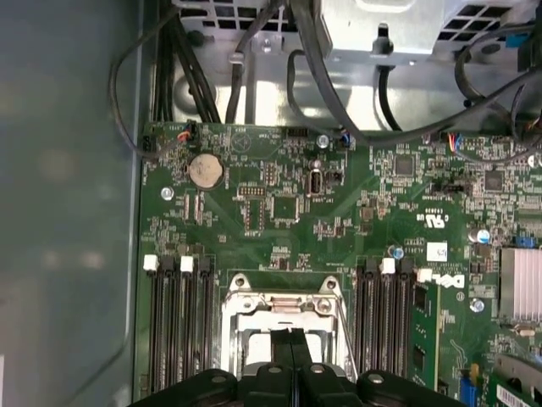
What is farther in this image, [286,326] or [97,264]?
[286,326]

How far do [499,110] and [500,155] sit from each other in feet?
0.091

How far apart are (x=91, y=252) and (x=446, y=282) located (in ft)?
0.663

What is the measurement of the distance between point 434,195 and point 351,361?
115mm

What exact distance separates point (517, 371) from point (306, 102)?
19.2cm

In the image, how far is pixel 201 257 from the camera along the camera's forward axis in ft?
0.667

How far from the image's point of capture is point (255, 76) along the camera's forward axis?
223 mm

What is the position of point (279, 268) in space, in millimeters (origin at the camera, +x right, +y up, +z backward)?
(6, -37, -206)

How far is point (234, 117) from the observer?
0.222 m

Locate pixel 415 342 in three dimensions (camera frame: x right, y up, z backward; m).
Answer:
(0.085, -0.079, -0.195)

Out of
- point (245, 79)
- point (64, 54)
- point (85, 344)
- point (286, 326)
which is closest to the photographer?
point (64, 54)

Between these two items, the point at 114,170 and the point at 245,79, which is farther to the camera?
the point at 245,79

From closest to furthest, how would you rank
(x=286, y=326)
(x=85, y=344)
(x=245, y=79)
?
(x=85, y=344) < (x=286, y=326) < (x=245, y=79)

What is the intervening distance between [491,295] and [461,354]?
0.041 metres

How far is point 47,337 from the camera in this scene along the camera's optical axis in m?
0.123

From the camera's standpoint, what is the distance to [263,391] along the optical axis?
93mm

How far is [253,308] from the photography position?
198mm

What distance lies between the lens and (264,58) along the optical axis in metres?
0.222

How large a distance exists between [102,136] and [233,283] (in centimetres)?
10.8

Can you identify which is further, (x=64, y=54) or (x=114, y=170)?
(x=114, y=170)

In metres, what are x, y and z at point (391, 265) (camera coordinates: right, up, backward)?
(0.069, -0.033, -0.190)

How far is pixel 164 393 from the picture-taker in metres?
0.093

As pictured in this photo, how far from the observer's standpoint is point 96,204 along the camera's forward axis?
0.157 meters
